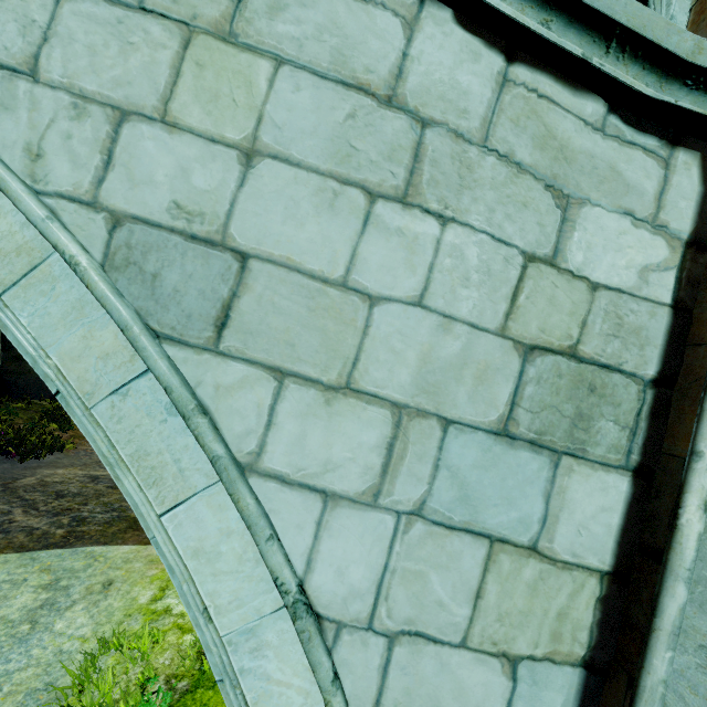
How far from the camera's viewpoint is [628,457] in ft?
5.13

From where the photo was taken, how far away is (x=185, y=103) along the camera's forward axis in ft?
4.81

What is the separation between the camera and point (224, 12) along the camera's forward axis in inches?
58.8

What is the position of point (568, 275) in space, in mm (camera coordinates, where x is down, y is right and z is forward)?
(-344, 950, 1563)

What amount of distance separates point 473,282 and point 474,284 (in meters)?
0.01

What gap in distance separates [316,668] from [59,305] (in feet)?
5.65

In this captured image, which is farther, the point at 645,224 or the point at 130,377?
the point at 645,224

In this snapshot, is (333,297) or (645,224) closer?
(333,297)

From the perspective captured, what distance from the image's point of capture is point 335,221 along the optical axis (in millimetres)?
1499

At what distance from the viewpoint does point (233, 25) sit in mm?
1506

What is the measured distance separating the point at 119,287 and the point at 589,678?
2.55 metres

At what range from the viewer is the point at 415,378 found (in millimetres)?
1503

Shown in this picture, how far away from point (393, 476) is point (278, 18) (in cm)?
201

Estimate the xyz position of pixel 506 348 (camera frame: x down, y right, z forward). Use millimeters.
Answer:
(-22, 663, 1531)

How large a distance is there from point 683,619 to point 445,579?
769 millimetres

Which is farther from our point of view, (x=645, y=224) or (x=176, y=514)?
(x=645, y=224)

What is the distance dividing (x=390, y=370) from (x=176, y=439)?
903mm

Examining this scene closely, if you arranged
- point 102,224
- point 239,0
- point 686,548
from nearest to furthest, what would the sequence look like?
point 686,548 < point 102,224 < point 239,0

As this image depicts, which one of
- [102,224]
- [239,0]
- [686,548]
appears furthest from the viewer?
[239,0]

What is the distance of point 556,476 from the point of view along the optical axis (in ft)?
5.05

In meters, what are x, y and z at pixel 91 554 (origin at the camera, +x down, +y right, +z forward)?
(3.51, -4.59, 6.19)

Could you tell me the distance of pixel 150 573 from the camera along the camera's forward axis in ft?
19.4

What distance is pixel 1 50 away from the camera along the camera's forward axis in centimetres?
142
